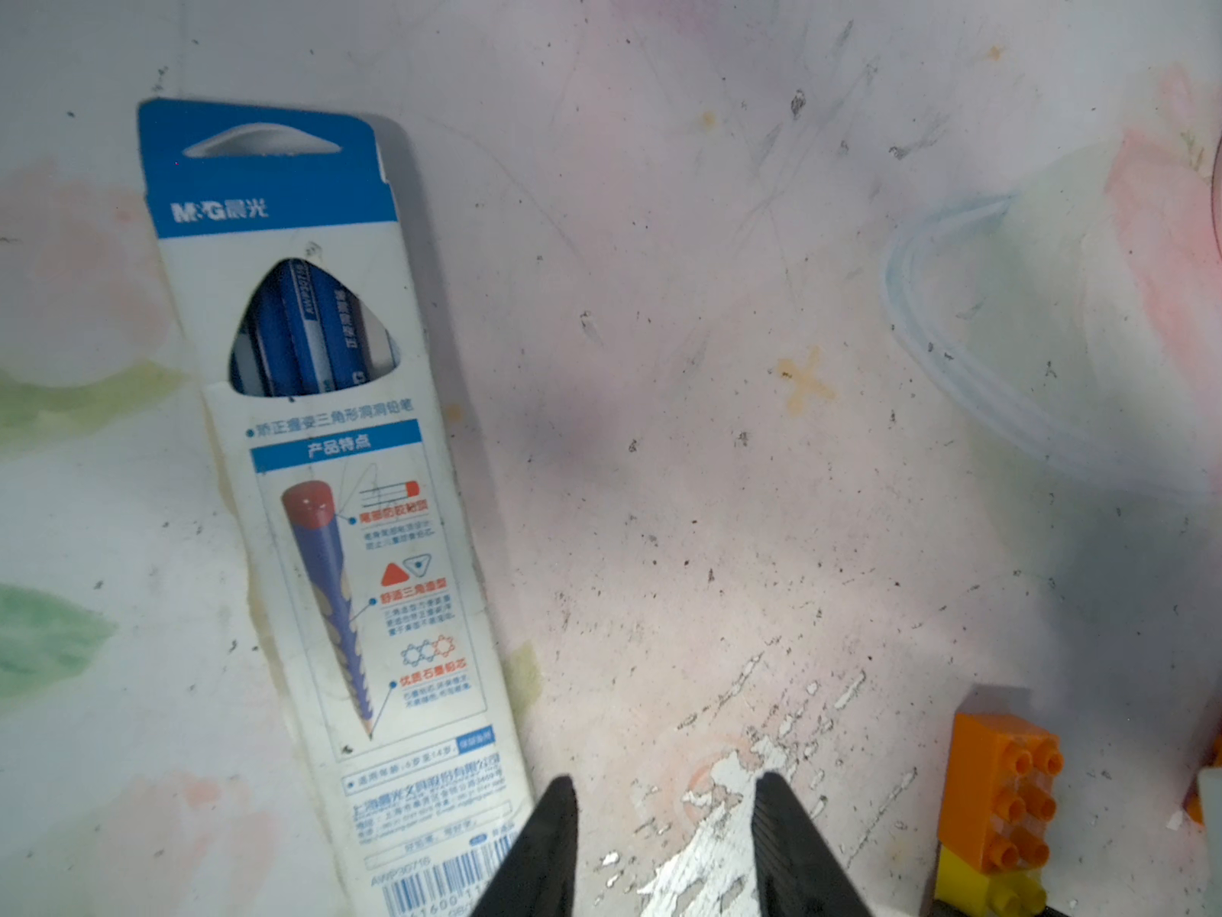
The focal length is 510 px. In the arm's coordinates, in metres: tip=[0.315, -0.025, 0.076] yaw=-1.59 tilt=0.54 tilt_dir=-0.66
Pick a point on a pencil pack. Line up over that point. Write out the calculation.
Pencil pack: at (273, 208)
Where the gripper would land: (592, 655)
Gap right in the picture ≈ -0.074 m
Gap up in the picture ≈ 0.110 m
Picture right, in the arm's axes = (cos(yaw), sin(yaw)) = (cos(-1.59), sin(-1.59)) = (-0.019, -1.000)
Picture up, in the arm's axes = (-sin(yaw), cos(yaw)) = (1.000, -0.019)
Move = gap right × picture right + gap up × picture up = -0.074 × (-0.019, -1.000) + 0.110 × (1.000, -0.019) = (0.111, 0.072) m
Goal = tip + move = (0.315, -0.025) + (0.111, 0.072) = (0.426, 0.047) m
Distance to move = √(0.111² + 0.072²) = 0.132 m
Lined up before moving (within 0.02 m)? 0.132 ≥ 0.02, so no
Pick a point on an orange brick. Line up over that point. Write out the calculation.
Orange brick: at (1006, 759)
Where the gripper would land: (592, 655)
Gap right in the picture ≈ 0.145 m
Gap up in the picture ≈ -0.044 m
Picture right, in the arm's axes = (cos(yaw), sin(yaw)) = (cos(-1.59), sin(-1.59)) = (-0.019, -1.000)
Picture up, in the arm's axes = (-sin(yaw), cos(yaw)) = (1.000, -0.019)
Move = gap right × picture right + gap up × picture up = 0.145 × (-0.019, -1.000) + (-0.044) × (1.000, -0.019) = (-0.047, -0.144) m
Goal = tip + move = (0.315, -0.025) + (-0.047, -0.144) = (0.268, -0.169) m
Distance to move = √((-0.047)² + (-0.144)²) = 0.151 m
Lined up before moving (within 0.02 m)? 0.151 ≥ 0.02, so no
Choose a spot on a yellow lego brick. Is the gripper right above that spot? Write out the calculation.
Yellow lego brick: at (1011, 886)
Where the gripper would land: (592, 655)
Gap right in the picture ≈ 0.151 m
Gap up in the picture ≈ -0.091 m
Picture right, in the arm's axes = (cos(yaw), sin(yaw)) = (cos(-1.59), sin(-1.59)) = (-0.019, -1.000)
Picture up, in the arm's axes = (-sin(yaw), cos(yaw)) = (1.000, -0.019)
Move = gap right × picture right + gap up × picture up = 0.151 × (-0.019, -1.000) + (-0.091) × (1.000, -0.019) = (-0.094, -0.149) m
Goal = tip + move = (0.315, -0.025) + (-0.094, -0.149) = (0.221, -0.174) m
Distance to move = √((-0.094)² + (-0.149)²) = 0.176 m
Lined up (within 0.02 m)? 0.176 ≥ 0.02, so no
